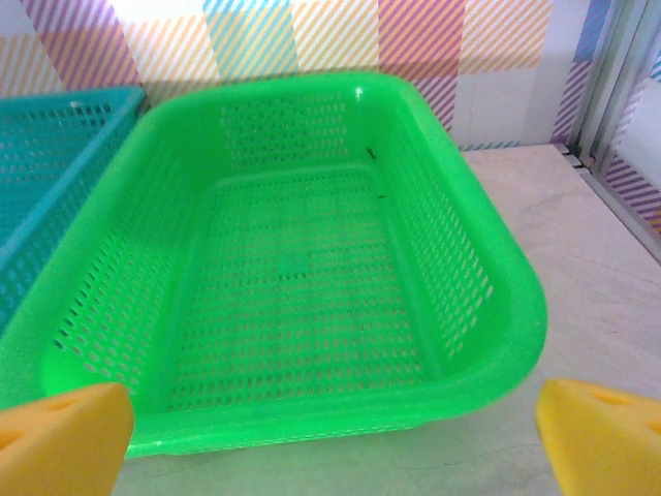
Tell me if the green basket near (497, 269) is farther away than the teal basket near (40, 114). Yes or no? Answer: no
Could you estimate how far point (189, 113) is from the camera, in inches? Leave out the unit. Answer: 16.3
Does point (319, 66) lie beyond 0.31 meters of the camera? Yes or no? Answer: yes
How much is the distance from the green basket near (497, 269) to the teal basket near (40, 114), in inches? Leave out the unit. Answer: 19.4
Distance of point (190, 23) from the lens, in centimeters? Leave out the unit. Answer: 40.9
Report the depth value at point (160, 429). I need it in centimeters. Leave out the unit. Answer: 15.8
